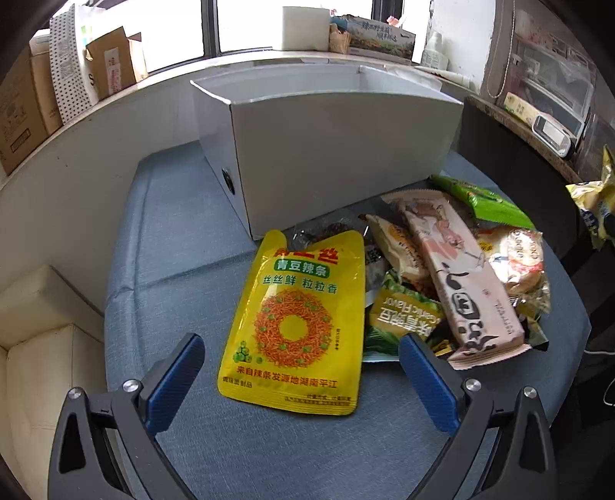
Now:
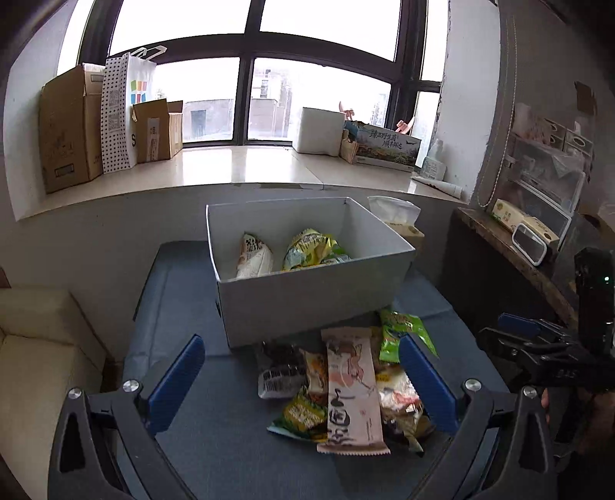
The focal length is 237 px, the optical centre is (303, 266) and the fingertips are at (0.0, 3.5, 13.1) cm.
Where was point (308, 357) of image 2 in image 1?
[382, 224]
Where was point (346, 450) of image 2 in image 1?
[492, 356]
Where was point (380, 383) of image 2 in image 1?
[485, 253]
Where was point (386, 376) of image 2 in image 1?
[485, 244]
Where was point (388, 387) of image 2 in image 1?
[497, 255]
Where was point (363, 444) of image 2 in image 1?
[506, 342]
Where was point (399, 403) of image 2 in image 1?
[522, 273]
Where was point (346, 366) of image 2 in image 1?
[439, 233]
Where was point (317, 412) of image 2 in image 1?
[428, 307]
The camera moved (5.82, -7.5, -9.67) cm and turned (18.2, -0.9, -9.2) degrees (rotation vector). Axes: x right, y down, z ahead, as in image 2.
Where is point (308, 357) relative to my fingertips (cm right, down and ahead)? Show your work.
In image 1: (382, 224)
Lens distortion: small
Corrected for the turn = (382, 224) rotated by (-18.2, 0.9, 9.2) degrees = (386, 313)
Disparity in x = 386 − 308 = 78 px
Pixels from centre = 386 − 303 = 83 px
Depth = (focal length × move right − pixels from centre × move ahead) ÷ disparity = (237 × 5.82 − 83 × (-9.67)) ÷ 78 = (1379.34 − (-802.61)) ÷ 78 = 2181.95 ÷ 78 = 28.0 cm
Right of the camera ≈ 0.6 cm
Down from the camera ≈ 11.2 cm
From the fingertips = (right, down, depth) − fingertips = (0.6, 11.2, 28.0) − (0.0, 3.5, 13.1) = (0.6, 7.7, 14.9) cm
If I closed now, would that point be between the fingertips? no
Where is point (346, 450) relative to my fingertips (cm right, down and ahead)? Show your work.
In image 1: (492, 356)
Lens distortion: too large to triangulate
Estimated depth ≈ 16.9 cm
Right of the camera ≈ 4.0 cm
Down from the camera ≈ 17.2 cm
From the fingertips = (right, down, depth) − fingertips = (4.0, 17.2, 16.9) − (0.0, 3.5, 13.1) = (4.0, 13.7, 3.8) cm
If I closed now, would that point be between the fingertips? no
